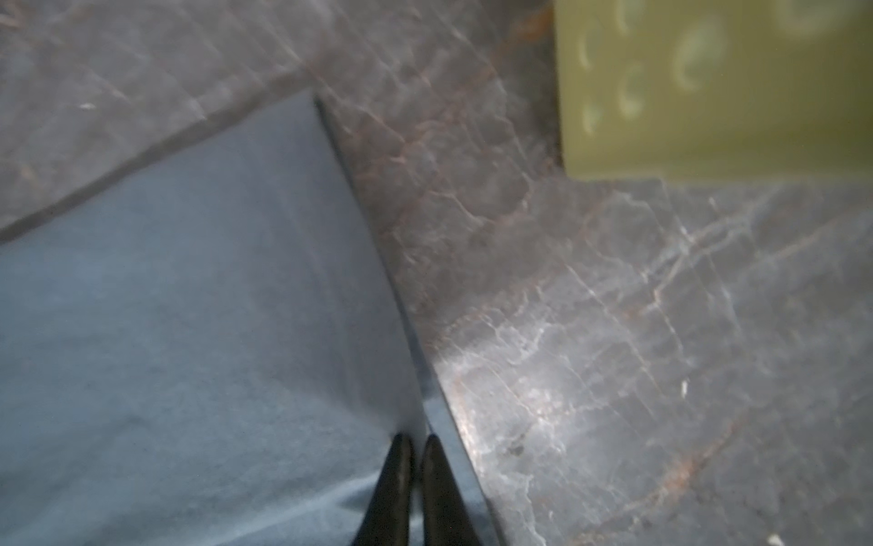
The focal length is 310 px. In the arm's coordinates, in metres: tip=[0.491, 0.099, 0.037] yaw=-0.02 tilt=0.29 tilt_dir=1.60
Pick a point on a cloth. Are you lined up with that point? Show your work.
Cloth: pixel (216, 374)
Spot straight below the gripper: (416, 402)
Error right in the picture ~ -0.071 m
Error up in the picture ~ 0.014 m
Picture right, in the arm's axes = (cos(yaw), sin(yaw)) = (cos(-0.02), sin(-0.02)) = (1.000, -0.020)
Picture up, in the arm's axes = (-sin(yaw), cos(yaw)) = (0.020, 1.000)
Move = error right * picture right + error up * picture up = -0.071 * (1.000, -0.020) + 0.014 * (0.020, 1.000) = (-0.071, 0.015) m
New position = tip + move = (0.491, 0.099) + (-0.071, 0.015) = (0.420, 0.114) m
Distance to move = sqrt((-0.071)**2 + 0.015**2) = 0.073 m
Lined up (within 0.02 m)? 0.073 >= 0.02, so no
